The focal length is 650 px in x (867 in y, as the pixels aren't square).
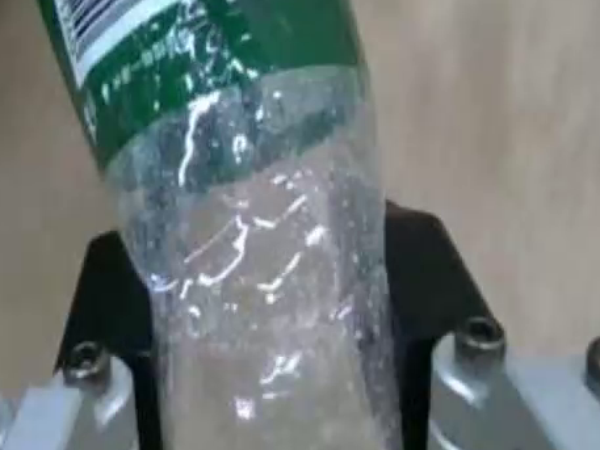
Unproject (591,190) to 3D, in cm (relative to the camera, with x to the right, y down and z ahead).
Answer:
(15.6, -1.5, 38.0)

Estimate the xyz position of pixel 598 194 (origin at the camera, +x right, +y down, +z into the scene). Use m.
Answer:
(0.159, -0.013, 0.379)

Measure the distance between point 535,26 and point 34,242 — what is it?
0.32m

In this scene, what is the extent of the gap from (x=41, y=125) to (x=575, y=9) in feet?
1.12

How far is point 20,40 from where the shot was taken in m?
0.37

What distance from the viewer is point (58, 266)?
31.3 cm

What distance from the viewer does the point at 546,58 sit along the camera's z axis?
0.42 meters

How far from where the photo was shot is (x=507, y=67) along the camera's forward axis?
1.347ft

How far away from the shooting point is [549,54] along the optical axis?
421mm

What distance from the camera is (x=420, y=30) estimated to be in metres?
0.41

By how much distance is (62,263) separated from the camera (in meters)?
0.31

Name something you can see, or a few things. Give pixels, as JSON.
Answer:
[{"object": "clear green-labelled plastic bottle", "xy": [198, 12]}]

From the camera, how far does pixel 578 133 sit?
39.7 cm
